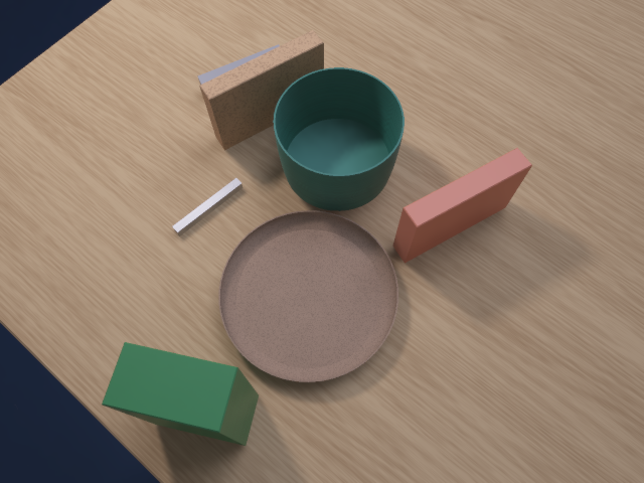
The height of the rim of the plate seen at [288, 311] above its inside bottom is 1.3 cm.
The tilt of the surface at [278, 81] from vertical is 0°.
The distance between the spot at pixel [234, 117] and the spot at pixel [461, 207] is 23.0 cm.
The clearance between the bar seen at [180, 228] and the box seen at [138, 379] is 13.1 cm.
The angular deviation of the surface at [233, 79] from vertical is 88°.
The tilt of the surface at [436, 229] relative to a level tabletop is 90°.
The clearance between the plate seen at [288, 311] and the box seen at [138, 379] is 1.8 cm.
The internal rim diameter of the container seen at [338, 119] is 11.3 cm.
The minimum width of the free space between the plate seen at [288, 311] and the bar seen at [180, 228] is 5.0 cm.
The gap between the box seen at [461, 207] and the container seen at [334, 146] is 4.6 cm.
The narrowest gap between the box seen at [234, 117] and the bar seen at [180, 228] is 4.0 cm.
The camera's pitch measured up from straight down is 24°.
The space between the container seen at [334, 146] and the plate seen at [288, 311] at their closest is 0.9 cm.
